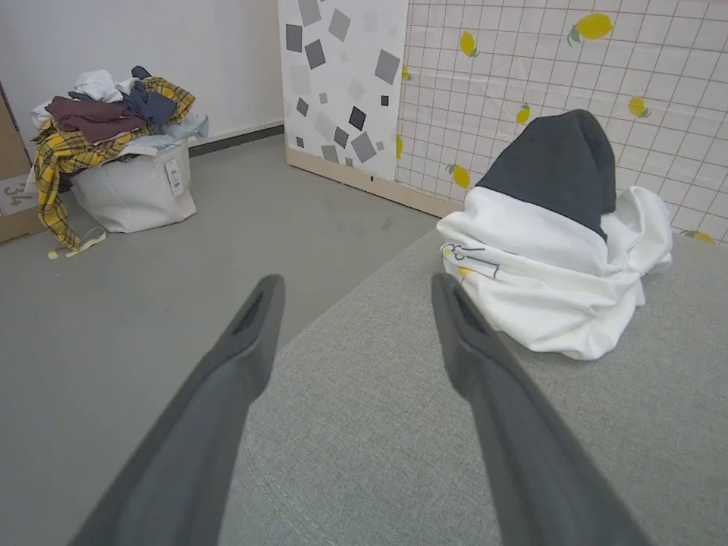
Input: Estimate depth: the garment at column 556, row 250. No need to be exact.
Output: 29 cm
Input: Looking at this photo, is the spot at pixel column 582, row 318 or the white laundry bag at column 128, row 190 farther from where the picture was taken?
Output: the white laundry bag at column 128, row 190
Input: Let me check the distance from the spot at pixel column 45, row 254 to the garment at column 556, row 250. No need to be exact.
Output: 141 cm
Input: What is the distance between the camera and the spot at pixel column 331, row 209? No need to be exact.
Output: 134 cm
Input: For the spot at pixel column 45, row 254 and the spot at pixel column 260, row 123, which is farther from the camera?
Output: the spot at pixel column 260, row 123
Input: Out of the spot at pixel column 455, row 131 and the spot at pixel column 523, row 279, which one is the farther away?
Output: the spot at pixel column 455, row 131
